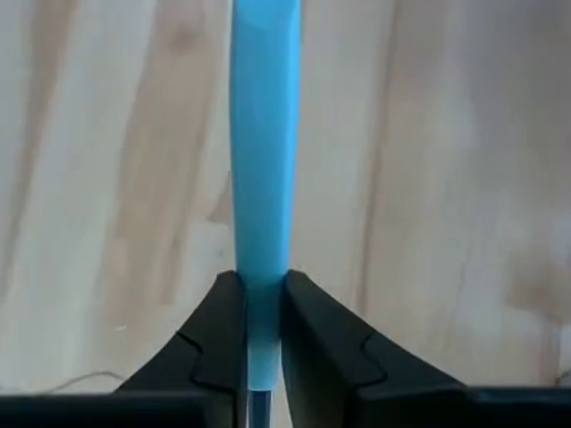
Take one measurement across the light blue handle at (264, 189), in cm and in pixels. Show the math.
True span ≈ 1.4 cm
Edges: (233, 188), (294, 190)
Span in pixels = √((294 − 233)² + (190 − 188)²) = 61 px
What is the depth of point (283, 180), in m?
0.106
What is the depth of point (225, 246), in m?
0.255
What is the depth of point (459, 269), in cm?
26.5
